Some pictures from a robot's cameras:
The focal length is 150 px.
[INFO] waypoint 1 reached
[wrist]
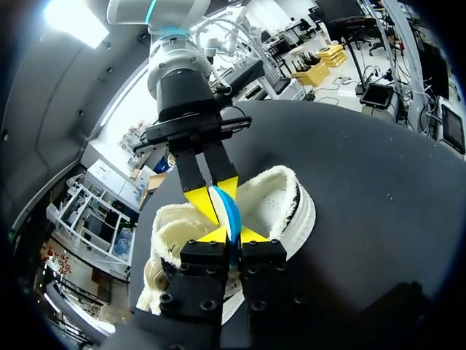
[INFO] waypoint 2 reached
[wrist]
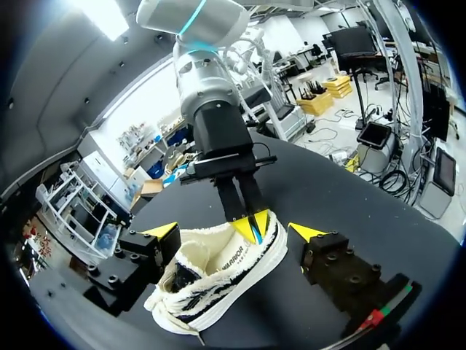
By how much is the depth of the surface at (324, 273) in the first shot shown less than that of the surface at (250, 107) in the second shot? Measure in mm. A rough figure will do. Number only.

1124

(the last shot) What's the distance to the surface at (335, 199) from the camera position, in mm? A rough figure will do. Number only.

196

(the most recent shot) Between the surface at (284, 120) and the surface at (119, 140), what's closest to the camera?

surface at (284, 120)

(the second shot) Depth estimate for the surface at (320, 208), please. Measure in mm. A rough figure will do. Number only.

203

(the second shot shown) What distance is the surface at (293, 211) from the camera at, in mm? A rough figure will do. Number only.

228

